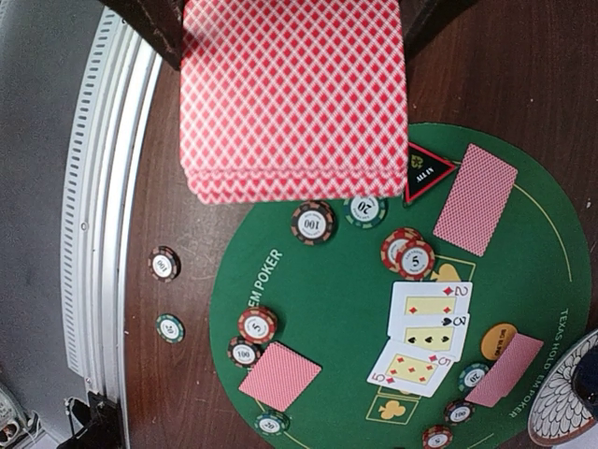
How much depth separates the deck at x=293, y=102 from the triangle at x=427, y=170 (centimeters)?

About 19.5 centimeters.

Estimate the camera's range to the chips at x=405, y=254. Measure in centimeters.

About 28.4 centimeters.

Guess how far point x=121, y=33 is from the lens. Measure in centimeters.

About 31.5 centimeters.

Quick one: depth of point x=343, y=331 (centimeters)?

About 31.9 centimeters.

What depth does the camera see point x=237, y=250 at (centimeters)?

About 32.6 centimeters.

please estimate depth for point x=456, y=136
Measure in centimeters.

About 27.3 centimeters.

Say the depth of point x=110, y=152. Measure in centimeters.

About 33.9 centimeters.

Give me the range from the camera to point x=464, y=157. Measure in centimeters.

About 27.4 centimeters.

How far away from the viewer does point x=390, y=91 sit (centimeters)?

About 7.3 centimeters.

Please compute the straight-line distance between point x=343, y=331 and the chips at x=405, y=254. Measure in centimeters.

About 10.8 centimeters.

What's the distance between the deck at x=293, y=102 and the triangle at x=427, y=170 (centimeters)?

About 23.3 centimeters.

